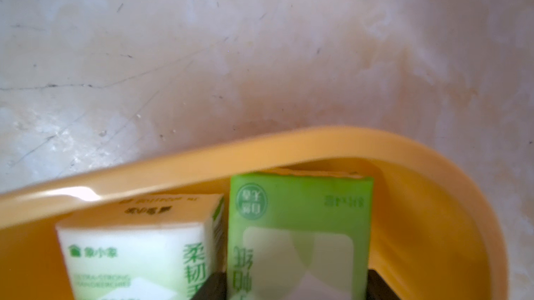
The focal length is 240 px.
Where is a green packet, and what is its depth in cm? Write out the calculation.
Position in the image: (299, 213)
Edges: (227, 268), (366, 275)
Apparent span = sqrt((366 - 227)^2 + (275 - 268)^2) = 139 px
Actual span: about 4.4 cm
Depth = focal length * actual span / apparent span = 240 * 4.4 / 139 = 7.6 cm
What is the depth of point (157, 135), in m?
0.107
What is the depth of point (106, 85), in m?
0.100
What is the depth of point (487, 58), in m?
0.119
